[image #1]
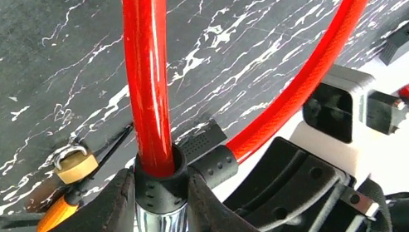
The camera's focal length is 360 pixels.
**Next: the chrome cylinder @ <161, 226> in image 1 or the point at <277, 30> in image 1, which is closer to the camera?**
chrome cylinder @ <161, 226> in image 1

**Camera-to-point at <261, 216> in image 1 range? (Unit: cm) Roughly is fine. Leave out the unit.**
21

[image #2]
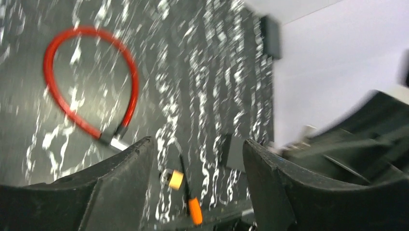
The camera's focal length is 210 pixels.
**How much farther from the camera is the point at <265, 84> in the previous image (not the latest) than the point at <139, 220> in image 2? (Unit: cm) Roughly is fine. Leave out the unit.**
37

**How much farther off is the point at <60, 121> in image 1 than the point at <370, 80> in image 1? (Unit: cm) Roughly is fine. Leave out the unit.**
4

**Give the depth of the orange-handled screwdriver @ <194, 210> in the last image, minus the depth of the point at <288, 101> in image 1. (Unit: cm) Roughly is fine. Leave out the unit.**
35

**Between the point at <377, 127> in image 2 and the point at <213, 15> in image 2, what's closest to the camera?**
point at <377, 127> in image 2

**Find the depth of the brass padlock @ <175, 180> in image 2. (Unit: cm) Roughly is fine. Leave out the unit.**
50

